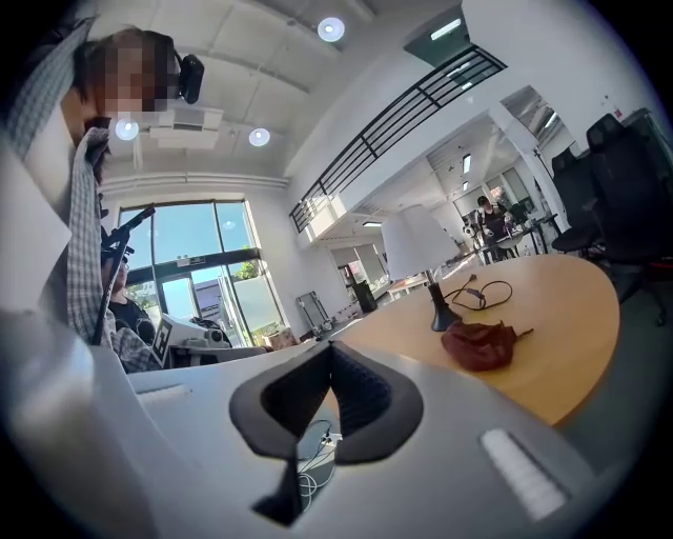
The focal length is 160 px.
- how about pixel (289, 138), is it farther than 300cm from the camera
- Yes.
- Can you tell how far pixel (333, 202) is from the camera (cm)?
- Approximately 353cm.
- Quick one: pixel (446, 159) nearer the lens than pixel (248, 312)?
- Yes.
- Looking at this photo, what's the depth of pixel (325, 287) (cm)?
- Approximately 456cm.
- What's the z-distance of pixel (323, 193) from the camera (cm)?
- Approximately 379cm.
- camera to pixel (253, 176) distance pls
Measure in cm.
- Approximately 383cm.
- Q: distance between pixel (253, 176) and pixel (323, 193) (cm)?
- Approximately 209cm.
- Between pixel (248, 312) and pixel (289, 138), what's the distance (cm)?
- Approximately 498cm.
